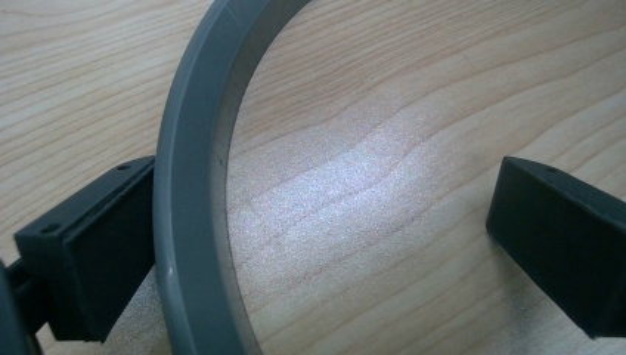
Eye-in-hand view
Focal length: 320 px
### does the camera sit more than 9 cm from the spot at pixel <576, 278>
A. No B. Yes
A

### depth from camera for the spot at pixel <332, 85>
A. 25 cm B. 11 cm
B

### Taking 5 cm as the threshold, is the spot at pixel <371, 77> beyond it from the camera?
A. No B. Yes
B

